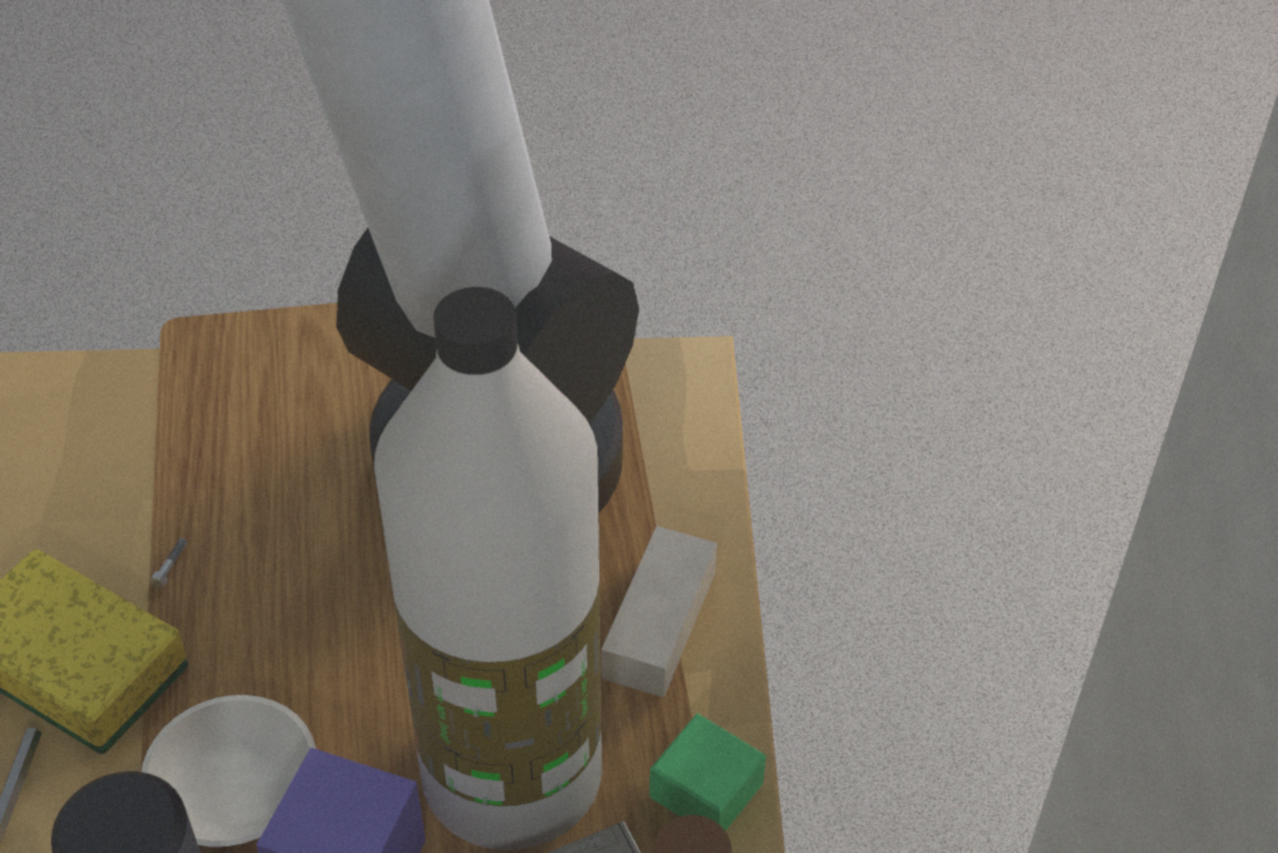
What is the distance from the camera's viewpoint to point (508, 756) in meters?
0.815

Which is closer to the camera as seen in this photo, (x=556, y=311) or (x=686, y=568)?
(x=556, y=311)

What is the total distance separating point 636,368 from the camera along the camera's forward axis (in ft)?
3.567

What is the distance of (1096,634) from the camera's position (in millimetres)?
1836

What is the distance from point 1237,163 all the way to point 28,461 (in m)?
1.720

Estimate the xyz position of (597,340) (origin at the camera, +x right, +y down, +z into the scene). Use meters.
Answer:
(-0.021, -0.044, 0.936)

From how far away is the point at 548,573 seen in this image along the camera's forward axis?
0.729 m

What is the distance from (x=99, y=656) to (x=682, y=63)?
5.504 ft

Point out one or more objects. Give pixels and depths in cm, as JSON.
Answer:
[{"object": "bottle", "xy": [495, 581], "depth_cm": 72.1}]

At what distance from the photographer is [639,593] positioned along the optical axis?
94.5cm

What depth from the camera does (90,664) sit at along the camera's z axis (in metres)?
0.907

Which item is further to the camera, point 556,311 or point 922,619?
point 922,619

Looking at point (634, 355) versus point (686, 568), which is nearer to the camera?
point (686, 568)

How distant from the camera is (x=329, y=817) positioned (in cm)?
82.7

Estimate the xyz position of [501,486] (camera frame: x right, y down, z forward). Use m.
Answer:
(-0.052, 0.023, 0.696)

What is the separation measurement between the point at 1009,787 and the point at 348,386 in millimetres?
898

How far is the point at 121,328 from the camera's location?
2.111m

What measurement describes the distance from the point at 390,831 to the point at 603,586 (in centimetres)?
20.5
